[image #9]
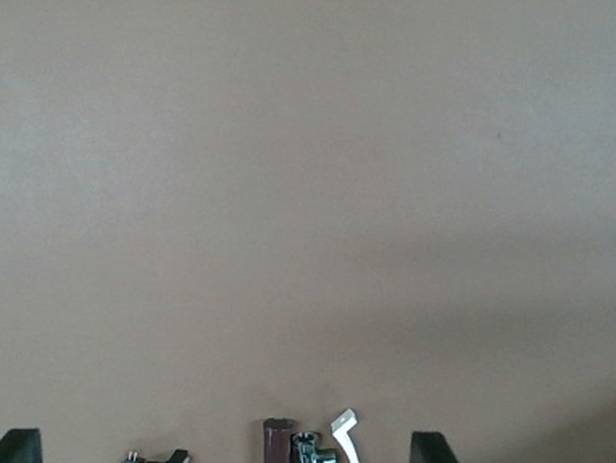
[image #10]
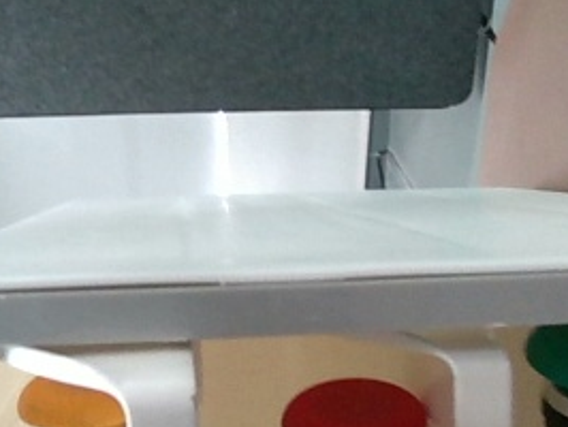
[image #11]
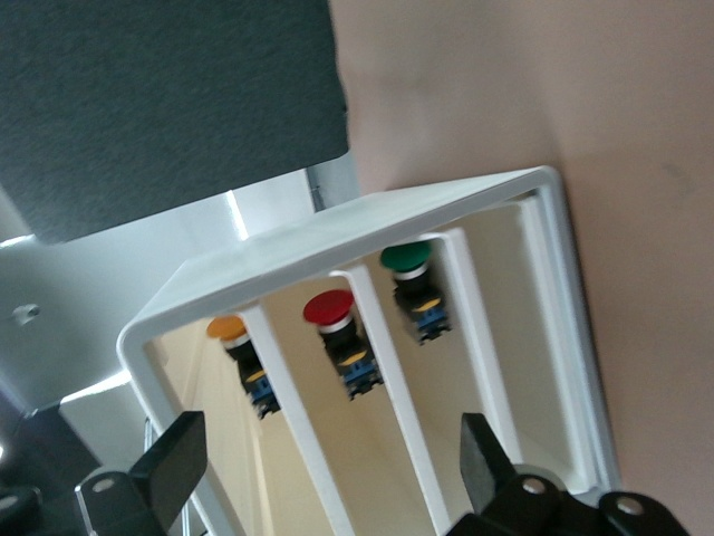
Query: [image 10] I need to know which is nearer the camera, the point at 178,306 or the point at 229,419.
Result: the point at 178,306
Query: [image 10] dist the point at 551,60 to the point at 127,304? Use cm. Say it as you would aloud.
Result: forty-one centimetres
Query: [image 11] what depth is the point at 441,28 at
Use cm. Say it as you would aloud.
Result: thirty-seven centimetres
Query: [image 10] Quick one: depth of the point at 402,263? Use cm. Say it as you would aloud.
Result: eighteen centimetres
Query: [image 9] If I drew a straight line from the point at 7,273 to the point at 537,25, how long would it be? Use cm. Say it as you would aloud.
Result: fifty-seven centimetres
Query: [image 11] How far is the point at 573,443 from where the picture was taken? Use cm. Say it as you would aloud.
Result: thirty-five centimetres
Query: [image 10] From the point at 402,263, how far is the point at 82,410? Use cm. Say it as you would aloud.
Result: eight centimetres
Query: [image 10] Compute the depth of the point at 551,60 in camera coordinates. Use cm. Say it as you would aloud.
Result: fifty-one centimetres
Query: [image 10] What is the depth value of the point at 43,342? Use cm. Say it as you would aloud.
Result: sixteen centimetres
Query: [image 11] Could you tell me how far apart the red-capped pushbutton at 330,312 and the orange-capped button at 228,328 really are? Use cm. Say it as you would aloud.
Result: seven centimetres
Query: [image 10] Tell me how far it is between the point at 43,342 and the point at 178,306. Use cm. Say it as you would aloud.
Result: three centimetres
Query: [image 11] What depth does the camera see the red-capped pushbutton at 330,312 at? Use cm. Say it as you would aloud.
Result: thirty centimetres
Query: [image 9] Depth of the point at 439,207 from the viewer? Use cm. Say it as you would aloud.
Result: sixty-two centimetres
